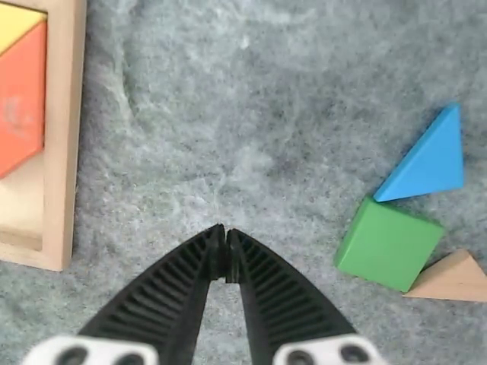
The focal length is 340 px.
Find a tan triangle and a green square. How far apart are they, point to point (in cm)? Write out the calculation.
Tan triangle: pixel (455, 277), depth ≈ 15.9 cm
Green square: pixel (388, 245), depth ≈ 15.4 cm
Gap across the image ≈ 3.7 cm
Depth gap = 15.9 - 15.4 = 0.5 cm
Total distance = sqrt(gap across the image^2 + depth gap^2) = sqrt(3.7^2 + 0.5^2) = 3.7 cm
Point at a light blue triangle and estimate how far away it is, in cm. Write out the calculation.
Location: (431, 167)
Opposite edges: (412, 148), (460, 187)
Span in the image = sqrt((460 - 412)^2 + (187 - 148)^2) = 62 px
True span ≈ 2.6 cm
Depth = focal length * true span / span in the image = 340 * 2.6 / 62 = 14.3 cm
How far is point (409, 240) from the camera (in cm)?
15.3
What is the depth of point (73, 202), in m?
0.156
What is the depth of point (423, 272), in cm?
16.5
